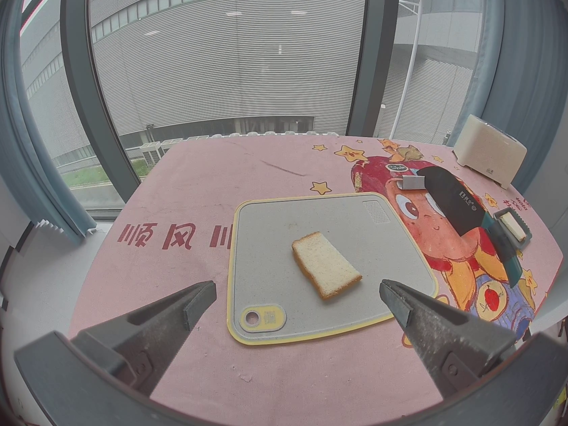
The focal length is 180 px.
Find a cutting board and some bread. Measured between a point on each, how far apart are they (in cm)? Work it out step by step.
Cutting board: pixel (274, 304), depth ≈ 16.9 cm
Bread: pixel (319, 261), depth ≈ 19.7 cm
Difference in the image plane ≈ 6.3 cm
Depth difference = 19.7 - 16.9 = 2.8 cm
Distance = √(difference in the image plane² + depth difference²) = √(6.3² + 2.8²) = 6.9 cm
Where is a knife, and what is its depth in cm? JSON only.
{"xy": [450, 194], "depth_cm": 26.0}
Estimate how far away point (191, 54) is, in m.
0.574
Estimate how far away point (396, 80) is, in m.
0.683
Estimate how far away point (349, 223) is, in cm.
25.6
